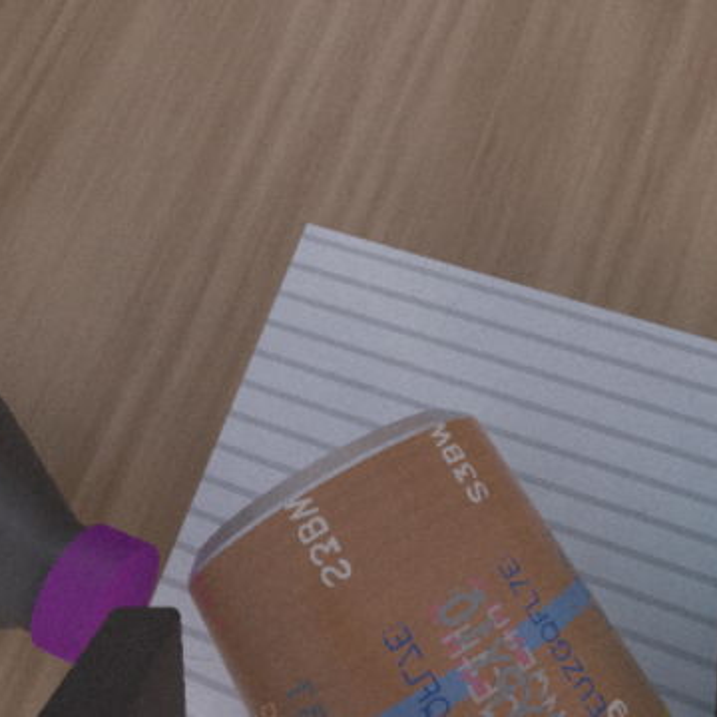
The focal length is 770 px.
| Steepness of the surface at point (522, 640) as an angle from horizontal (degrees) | 29 |
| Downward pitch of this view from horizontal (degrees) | 72 |
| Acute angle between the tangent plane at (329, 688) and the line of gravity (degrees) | 68 |
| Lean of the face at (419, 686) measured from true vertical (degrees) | 89 |
